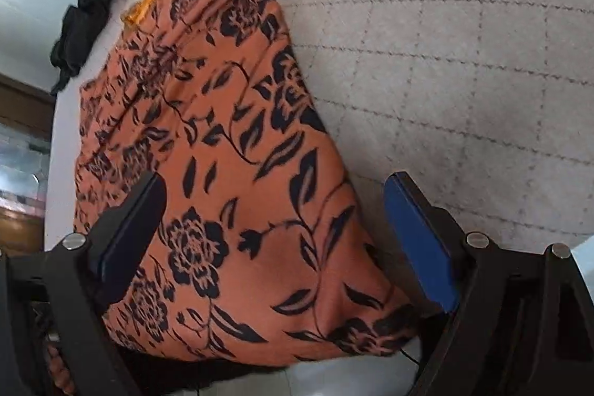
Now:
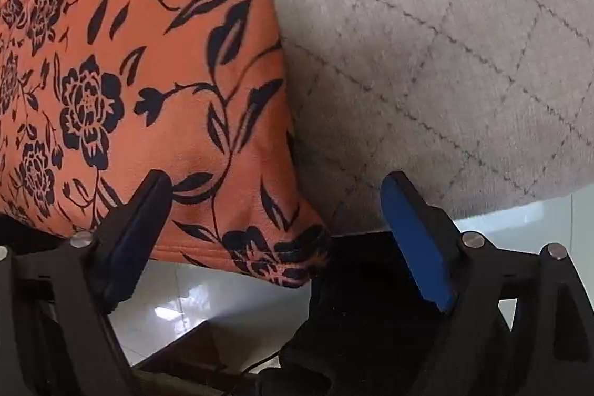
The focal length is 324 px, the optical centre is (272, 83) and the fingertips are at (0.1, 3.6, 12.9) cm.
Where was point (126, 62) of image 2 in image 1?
[224, 211]
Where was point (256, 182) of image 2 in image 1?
[347, 286]
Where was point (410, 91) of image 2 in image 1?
[455, 189]
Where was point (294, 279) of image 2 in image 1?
[389, 349]
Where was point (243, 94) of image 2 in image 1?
[325, 223]
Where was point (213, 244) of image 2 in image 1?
[319, 342]
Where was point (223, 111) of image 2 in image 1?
[311, 239]
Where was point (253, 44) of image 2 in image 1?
[326, 184]
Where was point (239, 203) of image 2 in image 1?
[334, 305]
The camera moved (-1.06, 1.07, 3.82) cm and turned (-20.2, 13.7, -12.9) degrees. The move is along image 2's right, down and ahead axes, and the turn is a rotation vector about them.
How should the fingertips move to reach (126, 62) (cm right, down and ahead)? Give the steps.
Same point in image 1: (224, 211)
Lens distortion: too large to triangulate
Depth by eye ≈ 18.4 cm
Right of the camera ≈ -8.9 cm
Down from the camera ≈ -1.3 cm
From the fingertips = (right, down, depth) - fingertips = (-8.9, -1.3, 18.4) - (0.1, 3.6, 12.9) = (-9.0, -4.9, 5.5) cm
Between the fingers? no
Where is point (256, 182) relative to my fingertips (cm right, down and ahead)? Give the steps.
Same point in image 1: (347, 286)
Lens distortion: too large to triangulate
Depth by eye ≈ 13.3 cm
Right of the camera = (x - centre x) × depth / focal length = (256 - 272) × 13.3 / 324 = -0.7 cm
Down from the camera = (y - centre y) × depth / focal length = (182 - 83) × 13.3 / 324 = 4.1 cm
From the fingertips = (right, down, depth) - fingertips = (-0.7, 4.1, 13.3) - (0.1, 3.6, 12.9) = (-0.8, 0.5, 0.4) cm
Between the fingers? yes
